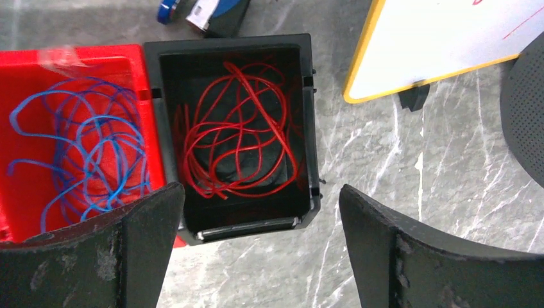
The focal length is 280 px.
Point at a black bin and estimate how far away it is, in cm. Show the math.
Pixel: (187, 67)
Endpoints: (160, 145), (314, 121)
Apparent span = sqrt((314 - 160)**2 + (145 - 121)**2) = 156 px
Real span ~ 11.8 cm
Distance from the camera = focal length * real span / apparent span = 280 * 11.8 / 156 = 21.2 cm
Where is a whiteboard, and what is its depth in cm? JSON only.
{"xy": [429, 40], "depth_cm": 21.9}
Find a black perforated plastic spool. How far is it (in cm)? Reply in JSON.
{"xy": [522, 92], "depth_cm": 30.1}
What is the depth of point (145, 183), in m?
0.276
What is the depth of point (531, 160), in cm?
31.5
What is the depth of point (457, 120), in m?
0.326
